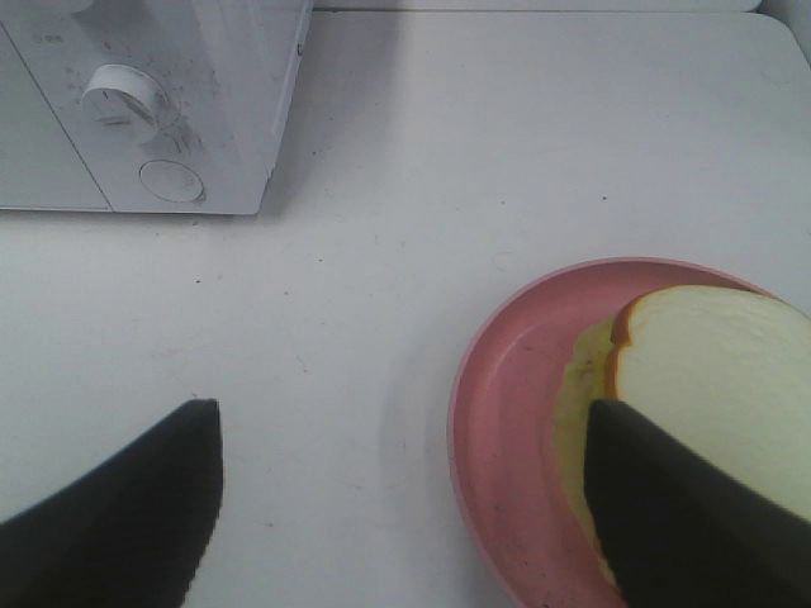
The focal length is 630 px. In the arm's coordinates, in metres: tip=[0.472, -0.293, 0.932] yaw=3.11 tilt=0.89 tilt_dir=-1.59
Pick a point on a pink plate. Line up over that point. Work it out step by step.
Pink plate: pixel (536, 550)
Where the gripper would land: (404, 566)
Offset right in the picture: about 0.061 m
Offset up in the picture: about 0.005 m
Picture right, in the arm's axes = (cos(yaw), sin(yaw)) = (cos(3.11), sin(3.11)) = (-1.000, 0.032)
Picture up, in the arm's axes = (-sin(yaw), cos(yaw)) = (-0.032, -1.000)
Move = offset right * picture right + offset up * picture up = 0.061 * (-1.000, 0.032) + 0.005 * (-0.032, -1.000) = (-0.061, -0.003) m
Target = tip + move = (0.472, -0.293) + (-0.061, -0.003) = (0.411, -0.296) m
Length of the move = sqrt((-0.061)^2 + (-0.003)^2) = 0.061 m
Lined up before moving (within 0.02 m)? 0.061 >= 0.02, so no
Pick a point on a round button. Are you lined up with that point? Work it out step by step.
Round button: pixel (170, 180)
Where the gripper would land: (404, 566)
Offset right in the picture: about -0.136 m
Offset up in the picture: about 0.205 m
Picture right, in the arm's axes = (cos(yaw), sin(yaw)) = (cos(3.11), sin(3.11)) = (-1.000, 0.032)
Picture up, in the arm's axes = (-sin(yaw), cos(yaw)) = (-0.032, -1.000)
Move = offset right * picture right + offset up * picture up = -0.136 * (-1.000, 0.032) + 0.205 * (-0.032, -1.000) = (0.129, -0.209) m
Target = tip + move = (0.472, -0.293) + (0.129, -0.209) = (0.601, -0.502) m
Length of the move = sqrt(0.129^2 + (-0.209)^2) = 0.246 m
Lined up (within 0.02 m)? 0.246 >= 0.02, so no
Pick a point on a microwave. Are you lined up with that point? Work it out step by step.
Microwave: pixel (145, 107)
Where the gripper would land: (404, 566)
Offset right in the picture: about -0.123 m
Offset up in the picture: about 0.193 m
Picture right, in the arm's axes = (cos(yaw), sin(yaw)) = (cos(3.11), sin(3.11)) = (-1.000, 0.032)
Picture up, in the arm's axes = (-sin(yaw), cos(yaw)) = (-0.032, -1.000)
Move = offset right * picture right + offset up * picture up = -0.123 * (-1.000, 0.032) + 0.193 * (-0.032, -1.000) = (0.117, -0.197) m
Target = tip + move = (0.472, -0.293) + (0.117, -0.197) = (0.589, -0.490) m
Length of the move = sqrt(0.117^2 + (-0.197)^2) = 0.229 m
Lined up (within 0.02 m)? 0.229 >= 0.02, so no
